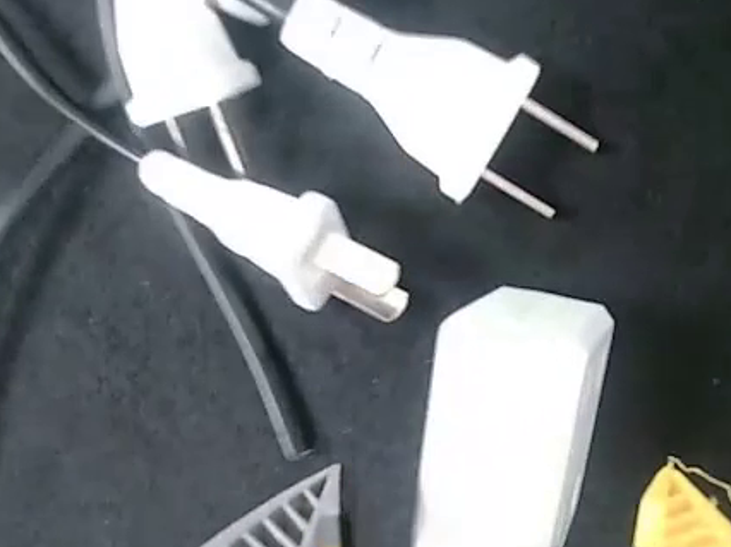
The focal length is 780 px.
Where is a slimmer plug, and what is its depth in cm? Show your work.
Position in the image: (271, 234)
Edge pixels: (250, 263), (305, 192)
Size in the image = √((305 − 250)² + (263 − 192)²) = 90 px
Real size ≈ 1.6 cm
Distance = focal length × real size ÷ size in the image = 780 × 1.6 ÷ 90 = 13.9 cm
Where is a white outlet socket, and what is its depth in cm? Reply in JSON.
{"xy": [510, 458], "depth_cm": 11.0}
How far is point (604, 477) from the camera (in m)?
0.137
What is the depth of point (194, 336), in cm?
15.7
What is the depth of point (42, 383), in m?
0.168
